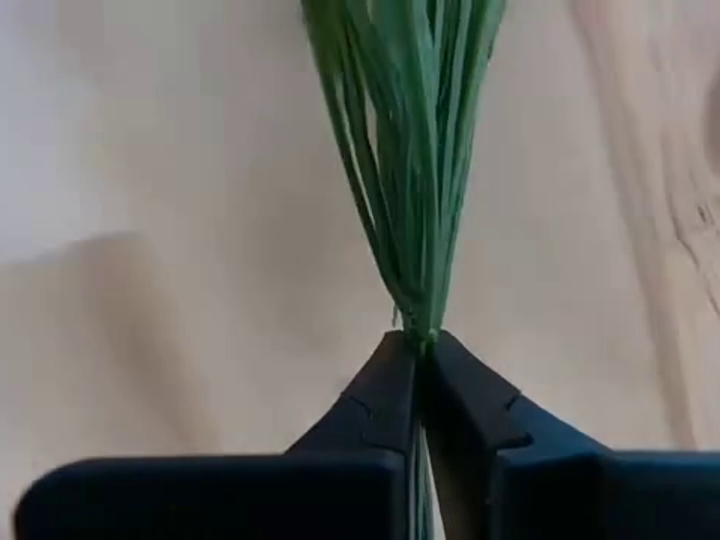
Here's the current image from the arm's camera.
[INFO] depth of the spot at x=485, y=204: 12.0 cm.
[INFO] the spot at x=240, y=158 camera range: 12.5 cm.
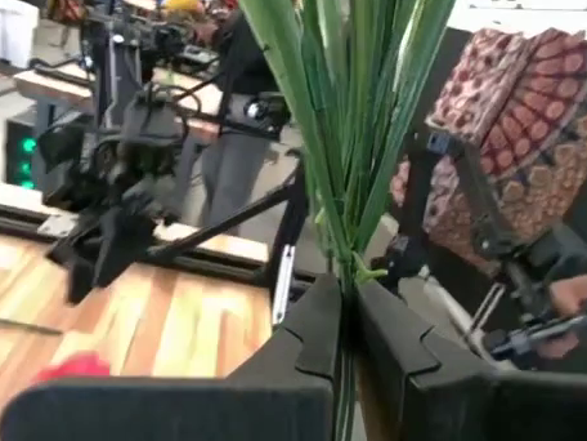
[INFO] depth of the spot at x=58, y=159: 46.4 cm.
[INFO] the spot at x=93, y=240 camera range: 47.2 cm.
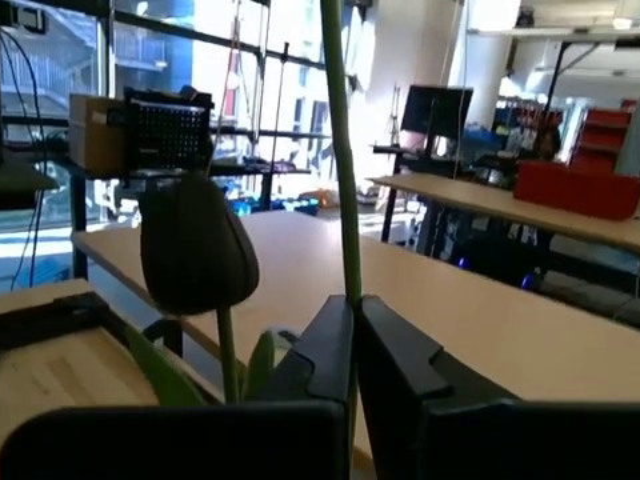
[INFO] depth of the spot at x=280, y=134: 458.2 cm.
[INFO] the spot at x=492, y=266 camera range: 290.5 cm.
